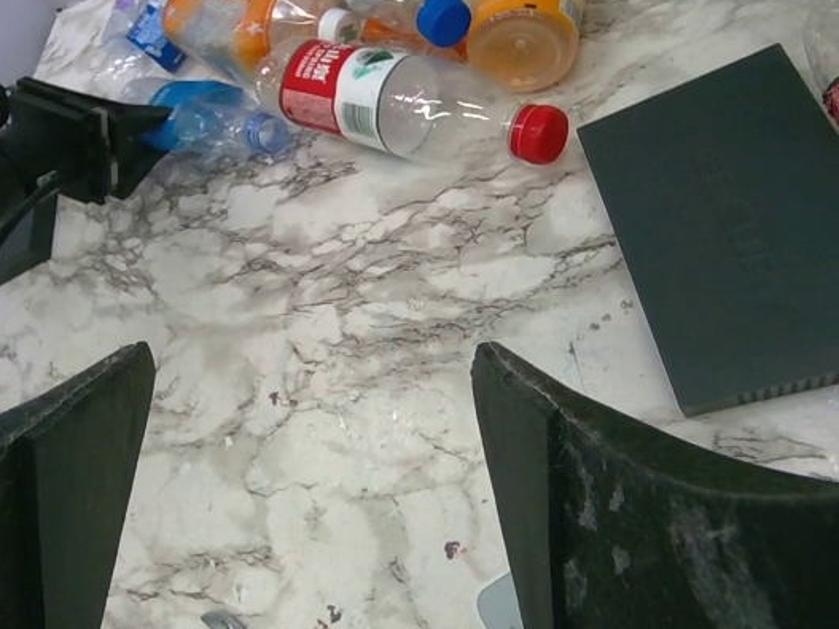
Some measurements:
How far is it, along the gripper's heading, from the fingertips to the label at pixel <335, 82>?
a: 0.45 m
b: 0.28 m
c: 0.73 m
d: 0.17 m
b: 0.28 m
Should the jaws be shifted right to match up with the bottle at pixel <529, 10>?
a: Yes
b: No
a: Yes
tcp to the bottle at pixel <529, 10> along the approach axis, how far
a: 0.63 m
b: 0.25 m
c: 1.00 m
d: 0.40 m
b: 0.25 m
